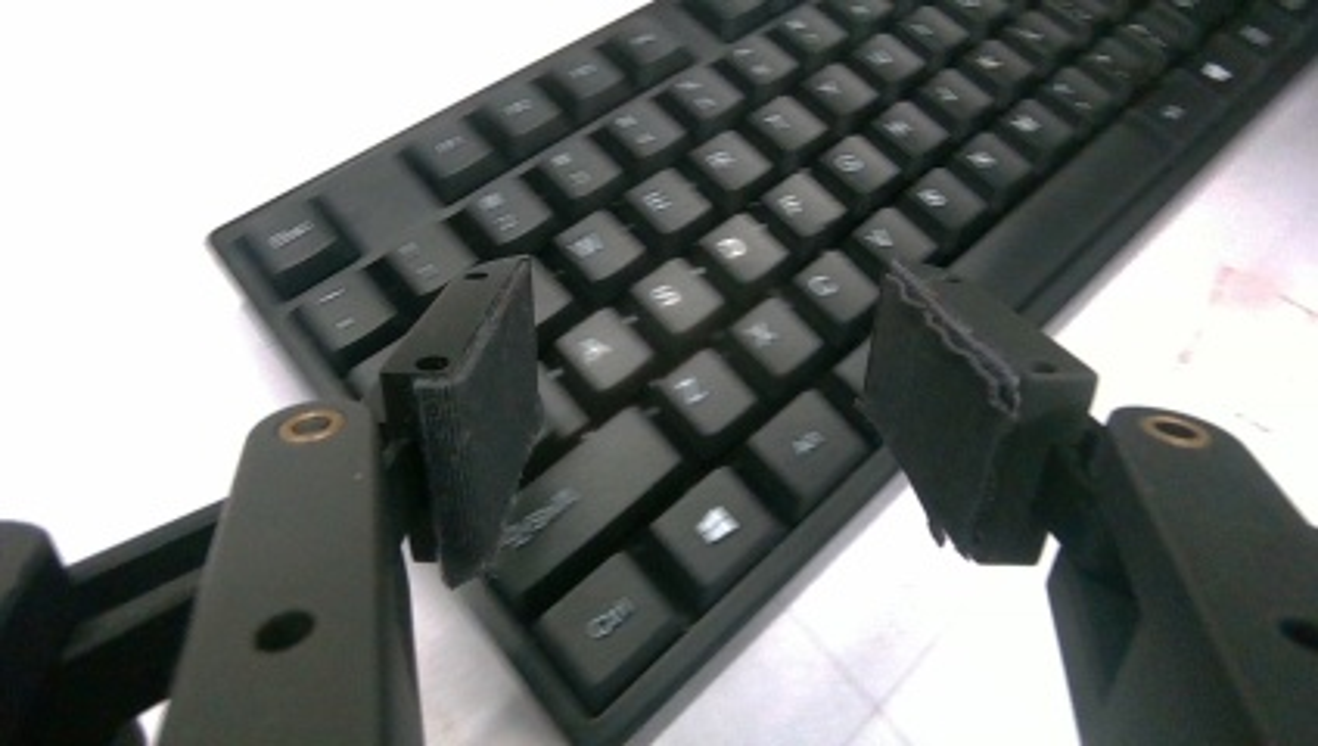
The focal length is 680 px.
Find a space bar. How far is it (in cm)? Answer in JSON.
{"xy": [1055, 225], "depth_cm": 15.5}
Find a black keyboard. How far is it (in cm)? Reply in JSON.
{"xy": [753, 147], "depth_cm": 16.0}
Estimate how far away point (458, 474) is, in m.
0.079
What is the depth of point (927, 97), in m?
0.167
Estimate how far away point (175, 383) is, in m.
0.139
